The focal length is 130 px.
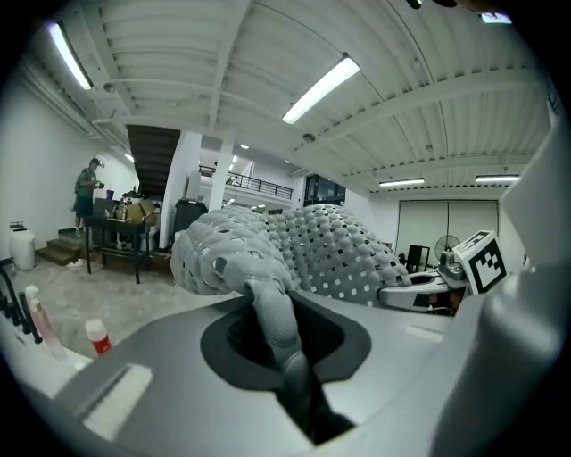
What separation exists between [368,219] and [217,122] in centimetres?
572.7

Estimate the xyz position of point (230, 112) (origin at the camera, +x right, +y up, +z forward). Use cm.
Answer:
(-90.9, 200.4, 186.9)

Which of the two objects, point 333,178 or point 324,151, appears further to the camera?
point 333,178

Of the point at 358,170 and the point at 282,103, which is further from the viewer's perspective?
the point at 358,170

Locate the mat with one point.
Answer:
(294, 245)

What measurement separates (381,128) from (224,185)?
2.941m

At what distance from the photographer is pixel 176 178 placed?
215.0cm

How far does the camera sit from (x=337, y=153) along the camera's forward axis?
2.792m

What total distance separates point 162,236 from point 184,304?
1382 mm

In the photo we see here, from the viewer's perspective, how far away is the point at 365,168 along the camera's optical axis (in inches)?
124.66

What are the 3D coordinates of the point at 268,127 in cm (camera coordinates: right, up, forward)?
(-25.3, 191.5, 224.7)

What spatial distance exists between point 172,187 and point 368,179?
5114 mm

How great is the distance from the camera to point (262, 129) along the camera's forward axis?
92.20 inches

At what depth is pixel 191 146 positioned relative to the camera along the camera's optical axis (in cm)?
261.6

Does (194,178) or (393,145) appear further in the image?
(194,178)

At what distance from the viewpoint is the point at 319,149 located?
2808mm

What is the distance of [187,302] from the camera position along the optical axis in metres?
1.349

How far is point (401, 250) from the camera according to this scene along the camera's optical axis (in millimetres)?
3979
